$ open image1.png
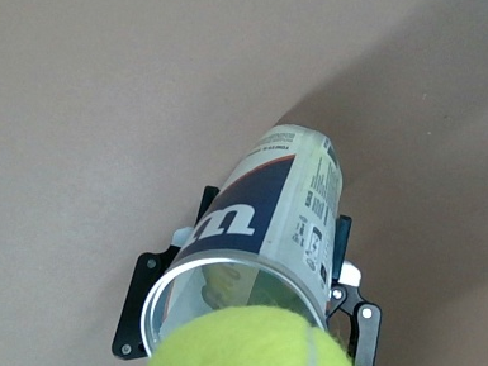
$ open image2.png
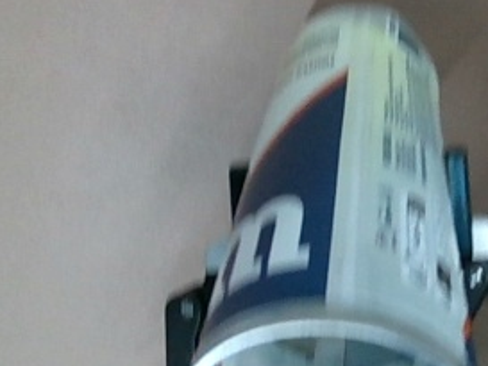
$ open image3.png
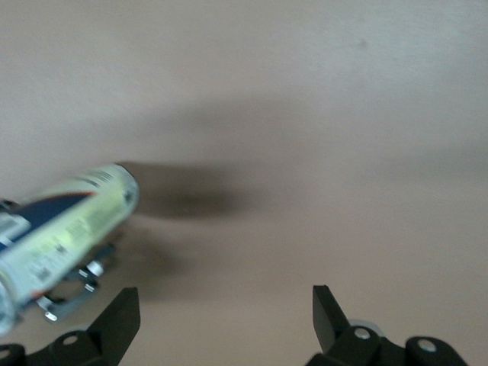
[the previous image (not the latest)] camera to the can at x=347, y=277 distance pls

17.7 centimeters

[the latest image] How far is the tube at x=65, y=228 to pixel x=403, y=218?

37.1 centimeters

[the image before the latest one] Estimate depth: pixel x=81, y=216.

42.0 centimeters

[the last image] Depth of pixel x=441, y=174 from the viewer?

33.9 centimeters

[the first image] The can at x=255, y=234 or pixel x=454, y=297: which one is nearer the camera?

the can at x=255, y=234

